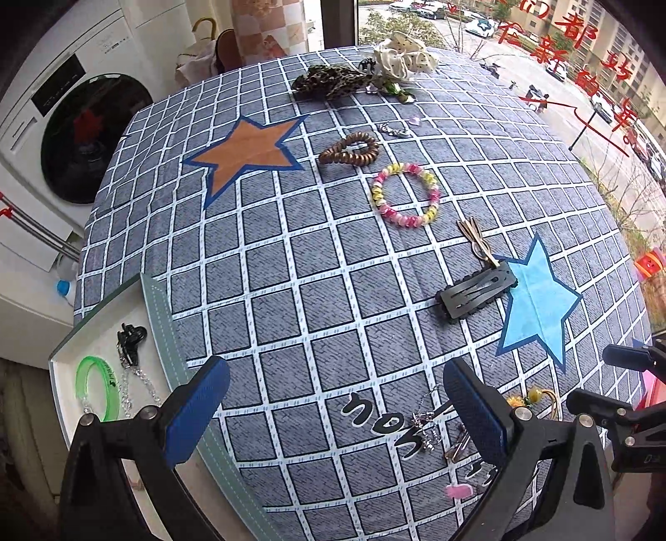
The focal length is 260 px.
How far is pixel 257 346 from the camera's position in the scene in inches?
7.09

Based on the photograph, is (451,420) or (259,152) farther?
(259,152)

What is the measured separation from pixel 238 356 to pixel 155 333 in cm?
6.7

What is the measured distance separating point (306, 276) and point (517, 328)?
0.593 ft

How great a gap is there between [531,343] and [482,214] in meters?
0.13

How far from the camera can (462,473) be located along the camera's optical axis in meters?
0.14

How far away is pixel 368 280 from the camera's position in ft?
0.64

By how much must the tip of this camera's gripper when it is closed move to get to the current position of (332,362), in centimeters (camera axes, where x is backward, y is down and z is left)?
(-4.5, 2.0, 0.2)

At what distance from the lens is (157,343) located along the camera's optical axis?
149 mm

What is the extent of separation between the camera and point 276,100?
0.948ft

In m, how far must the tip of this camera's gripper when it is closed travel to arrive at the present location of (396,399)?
0.07

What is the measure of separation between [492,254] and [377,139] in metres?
0.17

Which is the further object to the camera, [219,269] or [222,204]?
[222,204]

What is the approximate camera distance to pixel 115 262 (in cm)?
21.8

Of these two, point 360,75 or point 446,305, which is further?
point 360,75

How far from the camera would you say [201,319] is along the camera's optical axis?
18.9 cm

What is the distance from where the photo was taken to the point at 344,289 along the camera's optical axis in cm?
19.3

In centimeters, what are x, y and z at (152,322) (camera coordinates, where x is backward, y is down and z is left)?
(-15.5, 2.9, 13.7)

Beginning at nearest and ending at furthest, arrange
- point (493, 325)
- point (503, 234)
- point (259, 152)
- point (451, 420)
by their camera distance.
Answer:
point (451, 420) < point (493, 325) < point (503, 234) < point (259, 152)

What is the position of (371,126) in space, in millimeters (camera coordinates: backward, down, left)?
(-254, -182, -42)

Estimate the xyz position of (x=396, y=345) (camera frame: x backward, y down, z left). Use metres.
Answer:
(-0.177, 0.044, -0.043)

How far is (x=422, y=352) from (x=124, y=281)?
0.30 m

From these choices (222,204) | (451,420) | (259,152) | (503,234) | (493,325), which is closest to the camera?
(451,420)

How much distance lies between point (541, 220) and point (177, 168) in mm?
430

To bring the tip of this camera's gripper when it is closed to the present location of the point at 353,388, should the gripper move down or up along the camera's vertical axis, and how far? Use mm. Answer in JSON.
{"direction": "down", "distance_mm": 38}

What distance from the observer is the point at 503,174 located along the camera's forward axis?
22.8 centimetres

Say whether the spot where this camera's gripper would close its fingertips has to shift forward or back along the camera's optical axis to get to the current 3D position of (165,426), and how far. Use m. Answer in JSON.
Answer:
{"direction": "back", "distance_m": 0.073}
